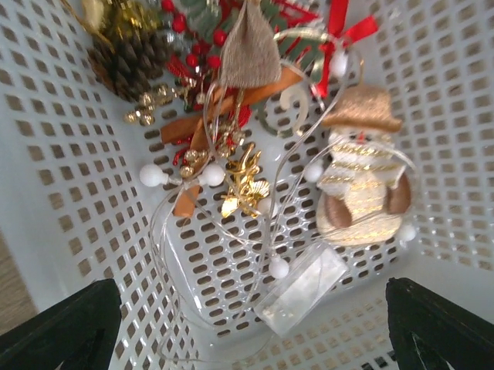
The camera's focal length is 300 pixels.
Which side of the small white bead seen at (151, 176) is the inner side, facing the snowman ornament, in the image, right or left?
(1) left (2) right
Answer: (2) right
Viewed in portrait after a clockwise quarter-turn, does the white basket seen at (62, 150) lie toward the bottom or top?
(1) top (2) bottom
Answer: (1) top
If the robot finishes with the small white bead seen at (151, 176) and moves on to the snowman ornament, is its sideways motion in the image to the left or right?
(1) right (2) left
Answer: (1) right
